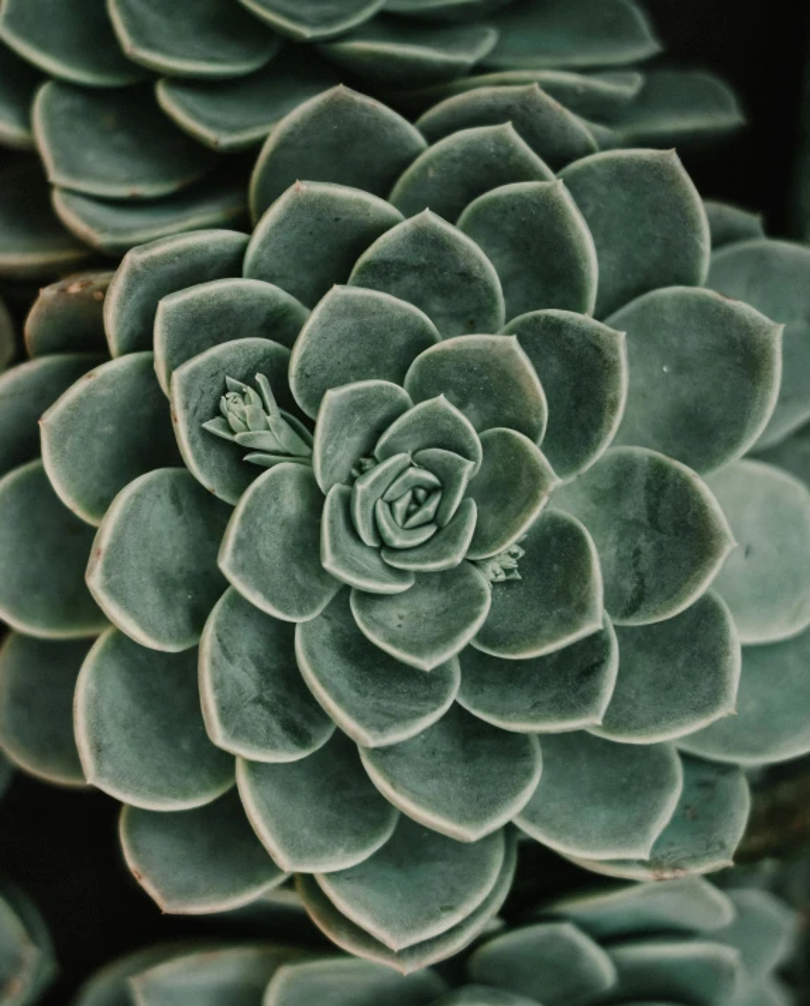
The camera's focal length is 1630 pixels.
range to the thick fleshy leaf near (422, 948) = 11 inches
the outer leaf near (415, 885) distance from viewpoint = 11 inches
the green succulent rosette near (504, 962)–the thick fleshy leaf near (422, 948) distance = 1 inch
measured distance the outer leaf near (415, 885) to point (323, 613) = 2 inches
spatial distance point (613, 531) to point (503, 52) = 4 inches
the green succulent rosette near (504, 962) z distance from camera = 11 inches
